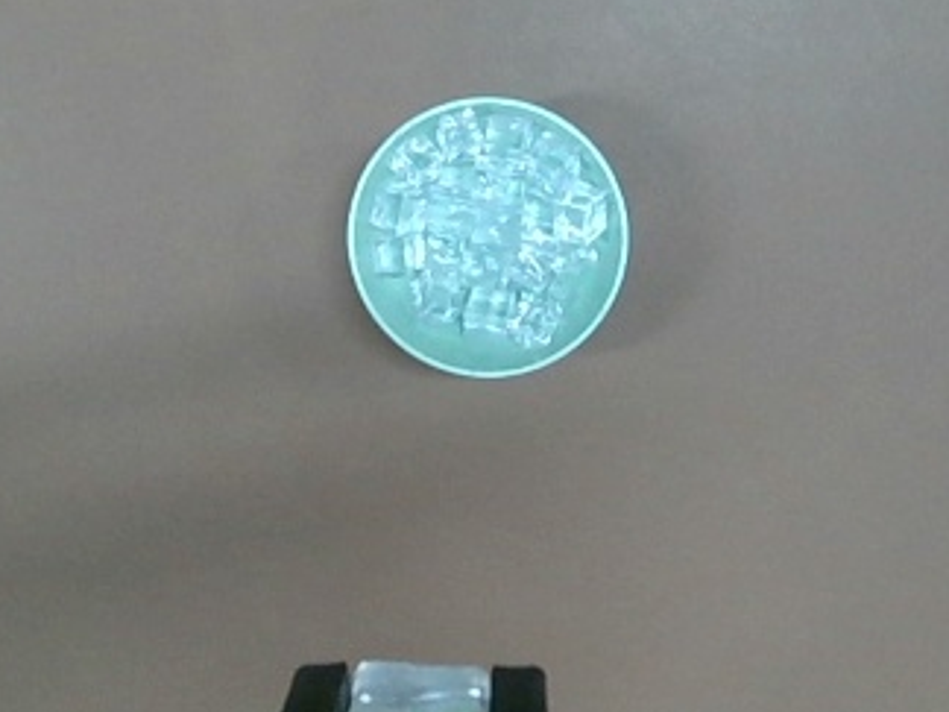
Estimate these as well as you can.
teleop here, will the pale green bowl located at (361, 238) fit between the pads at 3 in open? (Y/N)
N.
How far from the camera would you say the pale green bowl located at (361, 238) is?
About 0.550 m from the camera.
